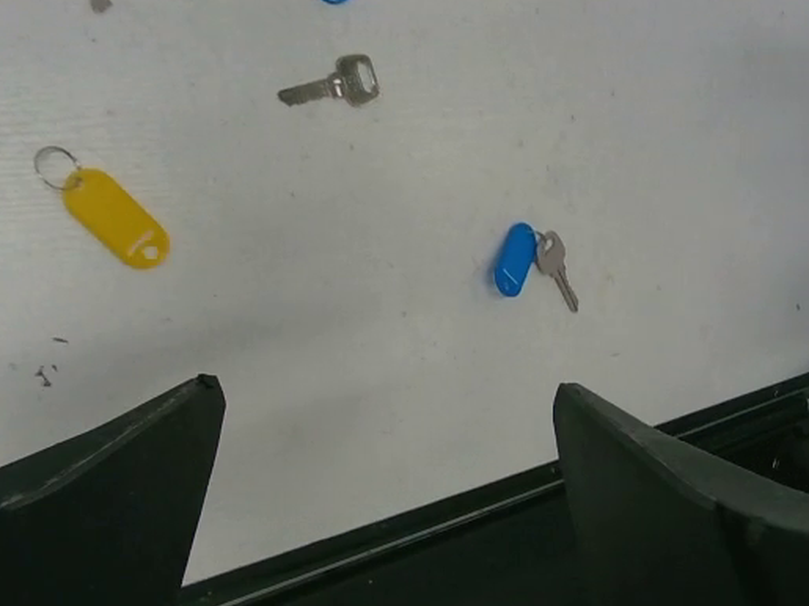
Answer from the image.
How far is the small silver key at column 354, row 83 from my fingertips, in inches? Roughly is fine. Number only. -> 8
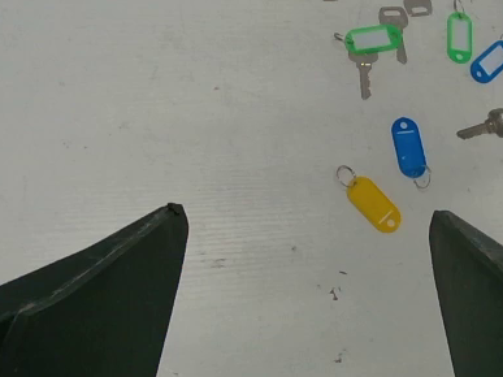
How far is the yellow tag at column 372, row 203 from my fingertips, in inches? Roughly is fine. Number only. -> 9
